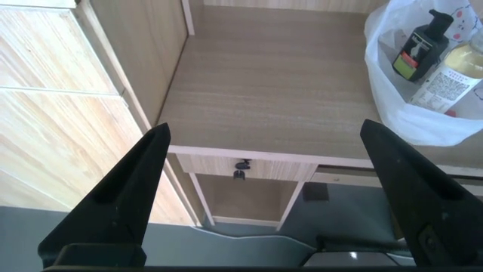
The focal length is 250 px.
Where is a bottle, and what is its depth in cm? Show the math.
Position in the image: (426, 44)
Opposite edges: (410, 34), (439, 55)
Apparent span = √((439 - 410)² + (55 - 34)²) = 36 px
Physical span ≈ 6.5 cm
Distance = focal length · physical span / apparent span = 250 · 6.5 / 36 = 45.1 cm
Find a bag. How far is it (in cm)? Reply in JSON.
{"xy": [426, 128], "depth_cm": 39.7}
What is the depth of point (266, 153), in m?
0.434
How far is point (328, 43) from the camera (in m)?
0.603
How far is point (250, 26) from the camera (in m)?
0.634
